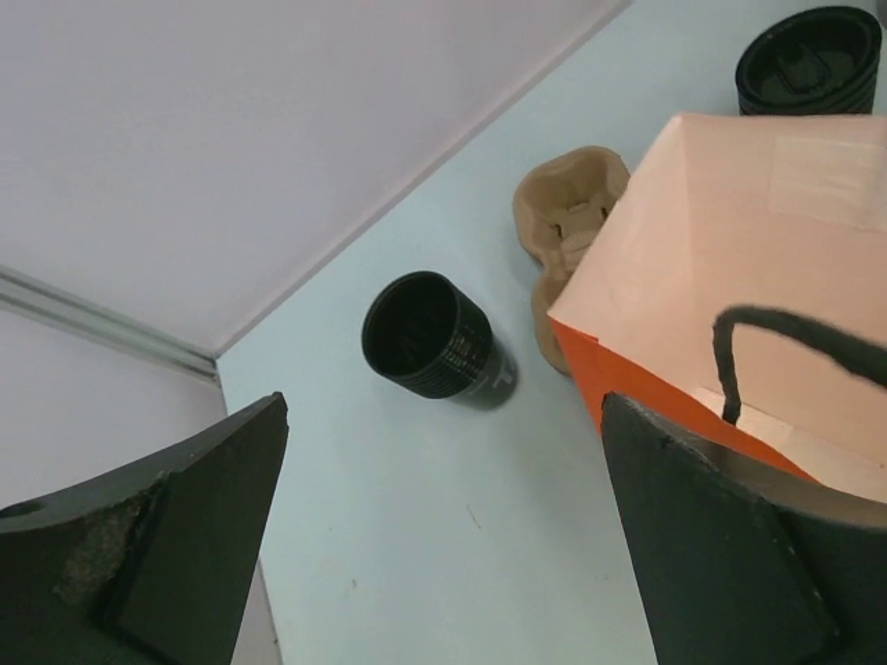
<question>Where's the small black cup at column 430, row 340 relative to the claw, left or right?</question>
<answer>Left</answer>
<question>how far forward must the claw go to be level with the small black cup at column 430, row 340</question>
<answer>Around 22.1 cm</answer>
